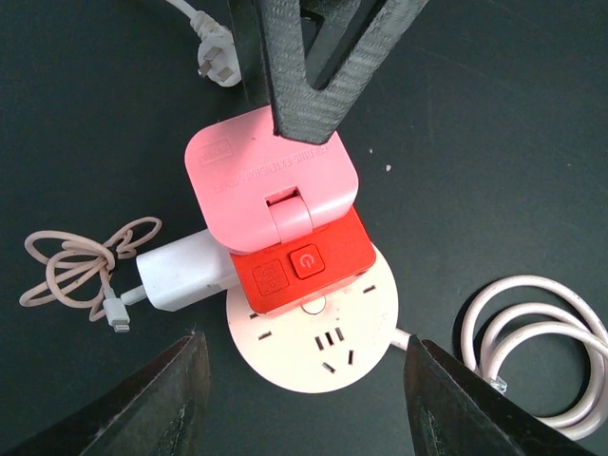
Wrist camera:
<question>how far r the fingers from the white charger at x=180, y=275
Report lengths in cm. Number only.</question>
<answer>9.6</answer>
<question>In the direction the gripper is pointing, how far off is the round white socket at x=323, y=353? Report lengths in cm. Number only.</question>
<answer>8.8</answer>
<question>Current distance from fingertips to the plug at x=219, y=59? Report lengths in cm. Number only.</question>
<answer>22.7</answer>
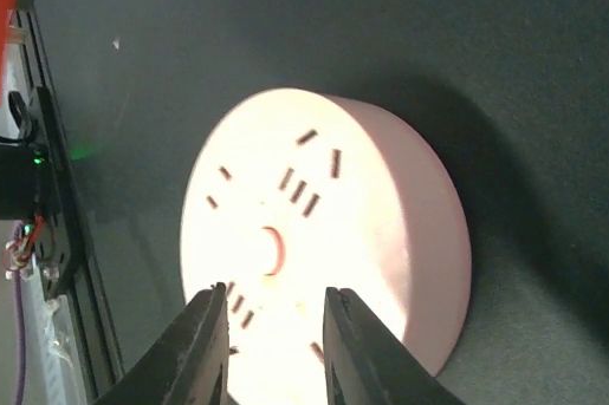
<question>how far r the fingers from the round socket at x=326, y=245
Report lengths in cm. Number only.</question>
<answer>3.2</answer>
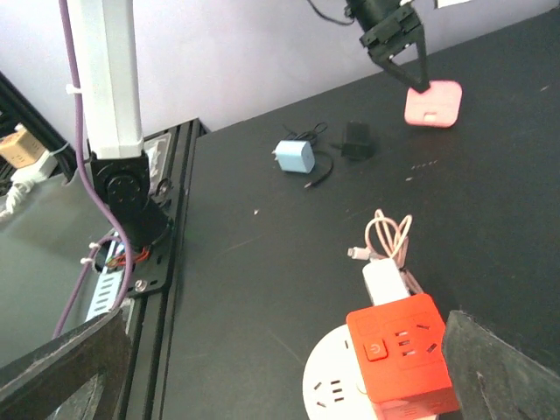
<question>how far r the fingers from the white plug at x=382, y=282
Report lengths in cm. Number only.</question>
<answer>18.4</answer>
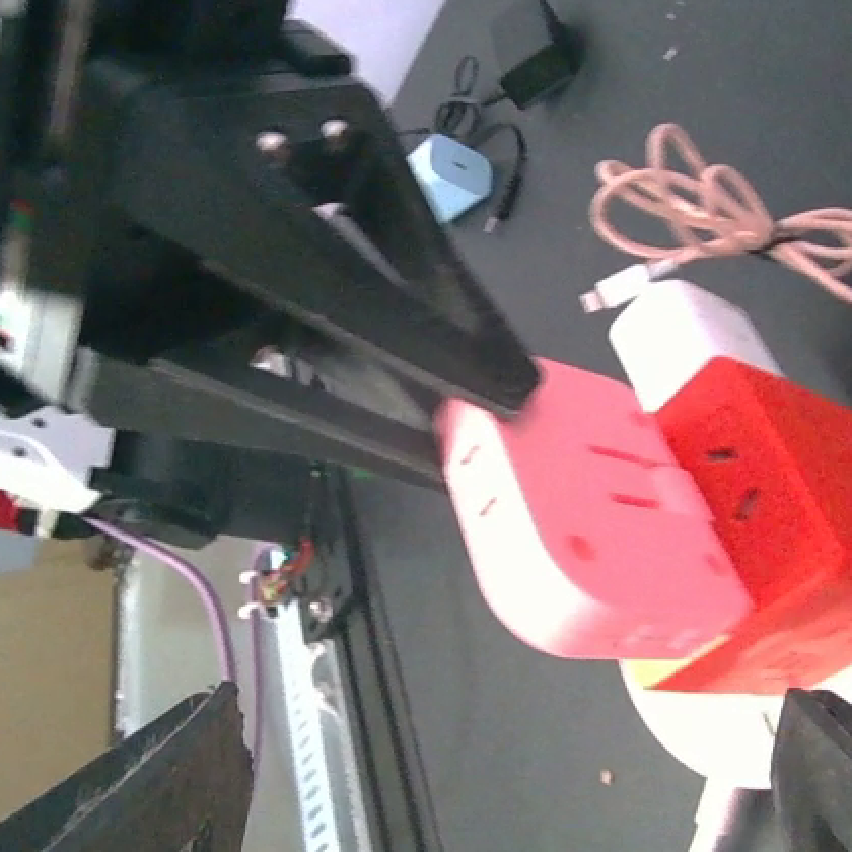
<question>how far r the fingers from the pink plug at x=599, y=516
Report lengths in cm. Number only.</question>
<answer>6.0</answer>
